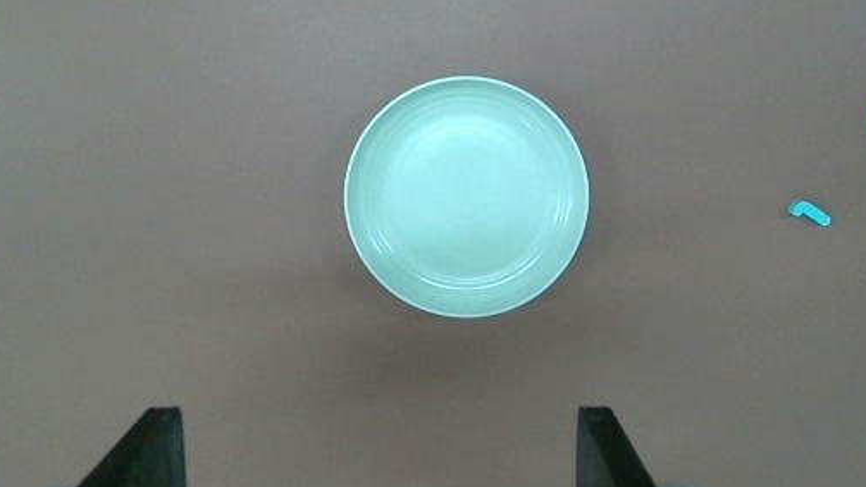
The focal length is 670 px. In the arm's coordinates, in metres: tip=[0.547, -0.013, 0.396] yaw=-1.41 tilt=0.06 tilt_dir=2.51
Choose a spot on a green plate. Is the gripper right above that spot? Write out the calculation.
Green plate: at (465, 178)
Where the gripper would land: (431, 181)
Offset right in the picture: about 0.028 m
Offset up in the picture: about 0.003 m
Picture right, in the arm's axes = (cos(yaw), sin(yaw)) = (cos(-1.41), sin(-1.41)) = (0.160, -0.987)
Picture up, in the arm's axes = (-sin(yaw), cos(yaw)) = (0.987, 0.160)
Move = offset right * picture right + offset up * picture up = 0.028 * (0.160, -0.987) + 0.003 * (0.987, 0.160) = (0.007, -0.027) m
New position = tip + move = (0.547, -0.013) + (0.007, -0.027) = (0.554, -0.040) m
Distance to move = sqrt(0.007^2 + (-0.027)^2) = 0.028 m
Lined up (within 0.02 m)? 0.028 >= 0.02, so no
